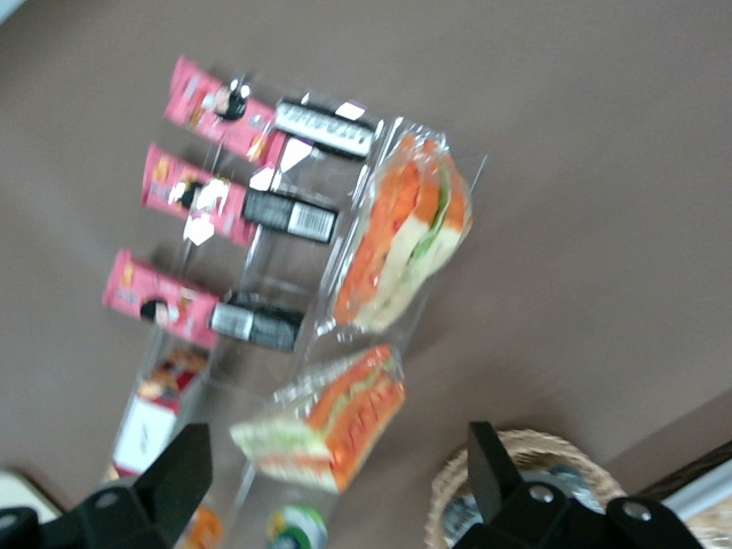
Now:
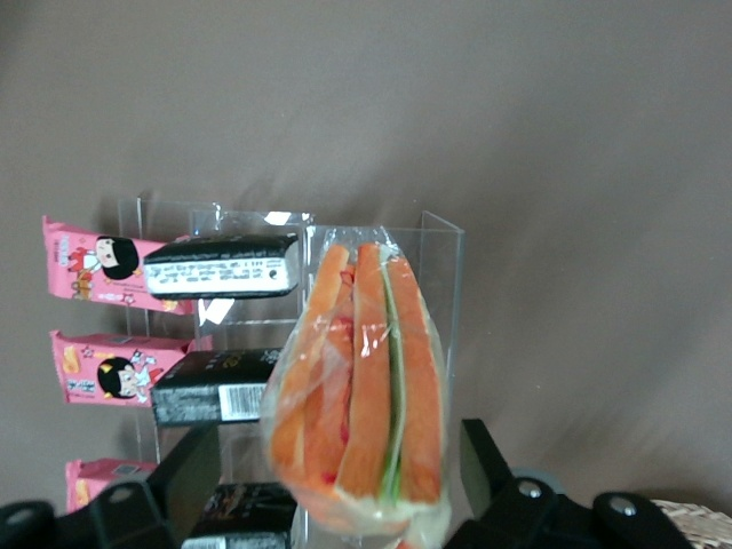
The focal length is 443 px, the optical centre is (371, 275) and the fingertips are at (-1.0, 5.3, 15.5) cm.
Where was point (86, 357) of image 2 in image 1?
[175, 169]
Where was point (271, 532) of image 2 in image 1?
[287, 322]
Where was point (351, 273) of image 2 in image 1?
[420, 149]
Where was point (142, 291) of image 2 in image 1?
[237, 135]
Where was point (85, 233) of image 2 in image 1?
[213, 78]
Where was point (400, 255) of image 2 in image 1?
[449, 154]
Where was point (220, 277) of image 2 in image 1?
[327, 129]
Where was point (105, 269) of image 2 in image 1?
[217, 111]
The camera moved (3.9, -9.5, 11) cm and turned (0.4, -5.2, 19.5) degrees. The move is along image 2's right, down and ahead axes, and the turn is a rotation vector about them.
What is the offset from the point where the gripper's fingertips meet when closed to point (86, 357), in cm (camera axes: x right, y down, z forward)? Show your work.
Same point in image 1: (175, 169)
Lens distortion: small
With the camera's turn undone = (175, 169) rotated by (-0.4, 5.2, -19.5) degrees = (199, 238)
Shift in y = 238 - 357 = -119 px
Pixels from centre = 238 - 275 = -37 px
Depth = (focal length · move down - pixels from centre · move ahead) / shift = (443 · (-9.5) - (-37) · 11) / (-119) = (-4208.5 - (-407)) / (-119) = -3801.5 / (-119) = 31.9 cm
Right of the camera ≈ -20.8 cm
Down from the camera ≈ 6.0 cm
From the fingertips = (right, down, depth) - fingertips = (-20.8, 6.0, 31.9) - (-1.0, 5.3, 15.5) = (-19.8, 0.7, 16.4) cm
Between the fingers? no
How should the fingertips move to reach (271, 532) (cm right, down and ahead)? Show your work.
Same point in image 1: (287, 322)
Lens distortion: small
With the camera's turn undone = (287, 322) rotated by (-0.4, 5.2, -19.5) degrees = (348, 343)
Shift in y = 343 - 532 = -189 px
Pixels from centre = 343 - 275 = 68 px
Depth = (focal length · move down - pixels from centre · move ahead) / shift = (443 · (-9.5) - 68 · 11) / (-189) = (-4208.5 - 748) / (-189) = -4956.5 / (-189) = 26.2 cm
Right of the camera ≈ -6.0 cm
Down from the camera ≈ 15.4 cm
From the fingertips = (right, down, depth) - fingertips = (-6.0, 15.4, 26.2) - (-1.0, 5.3, 15.5) = (-5.0, 10.1, 10.7) cm
Between the fingers? no
